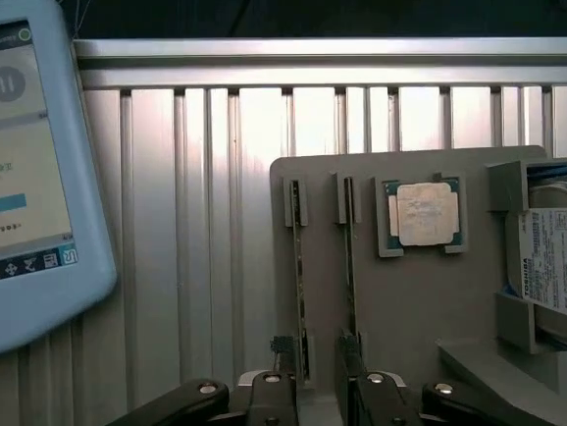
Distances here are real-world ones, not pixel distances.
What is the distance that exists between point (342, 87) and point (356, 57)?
25 millimetres

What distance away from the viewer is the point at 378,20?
3.611 feet

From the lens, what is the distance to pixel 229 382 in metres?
0.285

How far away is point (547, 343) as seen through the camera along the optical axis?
0.241 m

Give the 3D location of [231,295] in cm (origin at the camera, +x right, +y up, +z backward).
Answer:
(-3.8, -6.1, -28.6)

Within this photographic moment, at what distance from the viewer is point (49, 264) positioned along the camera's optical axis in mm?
252

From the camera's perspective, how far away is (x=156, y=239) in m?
0.286

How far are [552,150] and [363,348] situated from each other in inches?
8.25

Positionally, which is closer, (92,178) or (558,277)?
(558,277)

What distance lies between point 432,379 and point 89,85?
33.3cm

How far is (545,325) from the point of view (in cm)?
23.5

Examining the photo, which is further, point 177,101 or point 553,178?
point 177,101

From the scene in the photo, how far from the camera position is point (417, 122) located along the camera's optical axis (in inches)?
11.36

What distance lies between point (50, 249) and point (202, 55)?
17.1 centimetres

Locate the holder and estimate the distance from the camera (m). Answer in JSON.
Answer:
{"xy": [420, 307], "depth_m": 0.280}

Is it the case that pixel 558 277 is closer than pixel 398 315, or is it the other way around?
pixel 558 277

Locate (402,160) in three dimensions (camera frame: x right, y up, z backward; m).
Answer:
(0.088, 0.039, -0.282)

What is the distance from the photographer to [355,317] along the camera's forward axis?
264 mm
